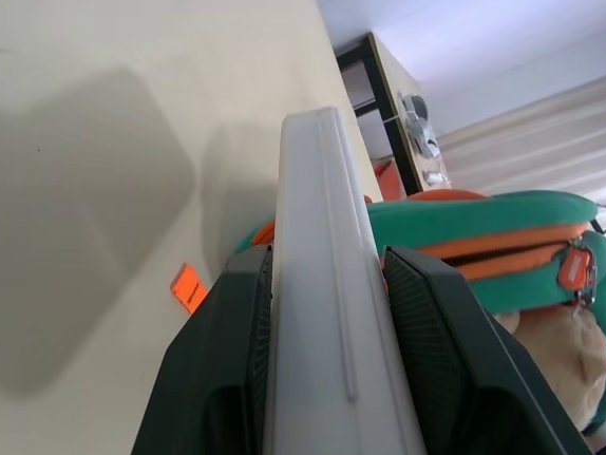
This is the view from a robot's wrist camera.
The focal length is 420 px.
1. Tell me if the point at (323, 278) is farther away than the point at (427, 391). (yes/no)
Yes
2. Camera-to-point at (362, 259) range (inches)? Roughly is fine.
4
3. How much distance separates the camera from the point at (315, 353) (inches)? Roughly is fine.
3
4. the point at (472, 318) further than 1 in from cam
(yes/no)
Yes
5. Depth estimate for the point at (199, 267), please. Answer in inches. Roughly is fine.
8
